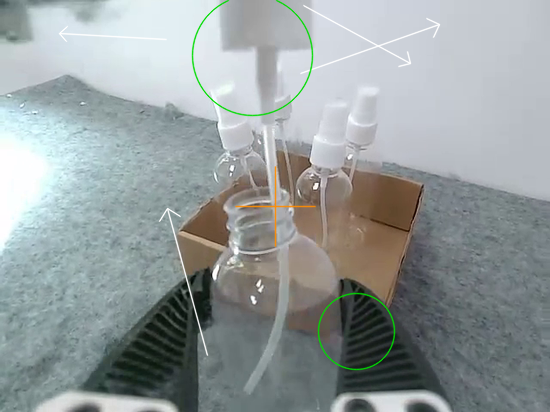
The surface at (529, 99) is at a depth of 40 cm.
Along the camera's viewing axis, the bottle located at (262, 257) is 12 cm out.
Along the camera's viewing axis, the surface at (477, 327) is 30 cm out.
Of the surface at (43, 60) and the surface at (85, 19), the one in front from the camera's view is the surface at (85, 19).
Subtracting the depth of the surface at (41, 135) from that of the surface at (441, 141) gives -8 cm.
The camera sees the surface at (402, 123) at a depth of 48 cm.
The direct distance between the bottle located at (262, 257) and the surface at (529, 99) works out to 41 cm.
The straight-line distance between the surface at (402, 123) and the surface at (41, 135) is 49 cm.
